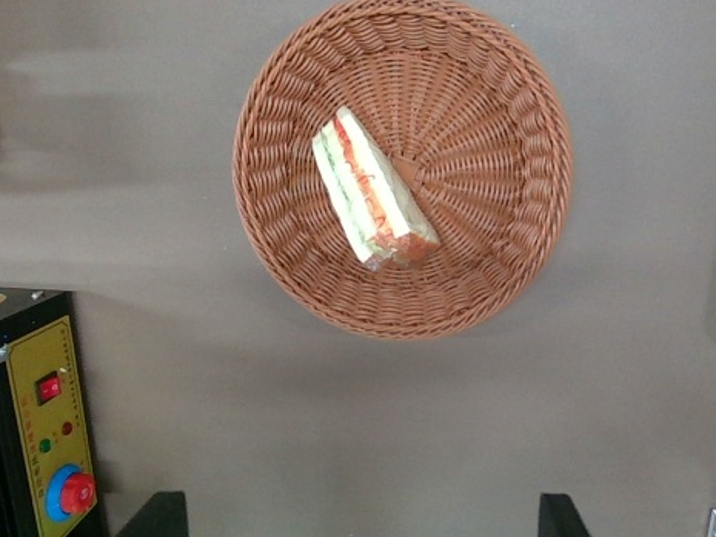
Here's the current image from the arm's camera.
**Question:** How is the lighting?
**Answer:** The lighting is fairly soft, with faint, blurry shadows on the grey surface.

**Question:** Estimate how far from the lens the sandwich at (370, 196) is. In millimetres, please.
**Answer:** roughly 482 mm

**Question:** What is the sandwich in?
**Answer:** It is in a round woven basket.

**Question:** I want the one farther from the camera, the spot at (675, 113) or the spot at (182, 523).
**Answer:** the spot at (675, 113)

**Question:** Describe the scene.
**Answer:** A round brown wicker basket holding a wrapped sandwich sits on a plain grey surface. At the lower left is a black box with a yellow panel, a red switch and a red push button on a blue ring. Two dark gripper tips show at the bottom edge.

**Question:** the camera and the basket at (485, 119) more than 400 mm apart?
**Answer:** yep

